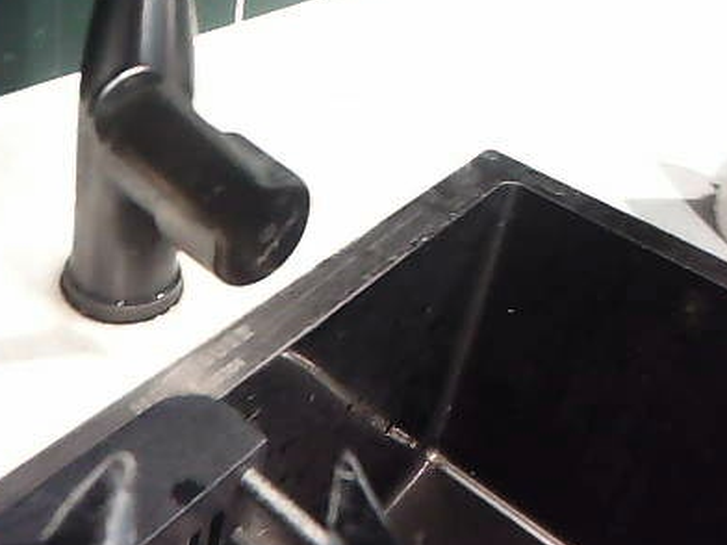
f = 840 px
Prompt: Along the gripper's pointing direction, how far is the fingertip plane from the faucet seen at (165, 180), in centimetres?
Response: about 16.2 centimetres

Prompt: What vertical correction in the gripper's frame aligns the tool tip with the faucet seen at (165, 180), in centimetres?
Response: down: 5.6 centimetres

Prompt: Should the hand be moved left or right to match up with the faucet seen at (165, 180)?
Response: left

